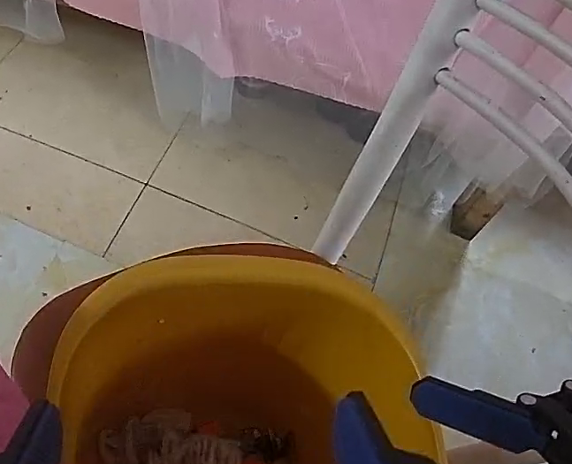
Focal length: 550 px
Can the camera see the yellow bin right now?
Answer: Yes
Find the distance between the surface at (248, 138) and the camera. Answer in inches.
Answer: 47.2 inches
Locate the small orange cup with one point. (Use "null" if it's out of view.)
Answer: null
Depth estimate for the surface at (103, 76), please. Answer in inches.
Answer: 47.4 inches
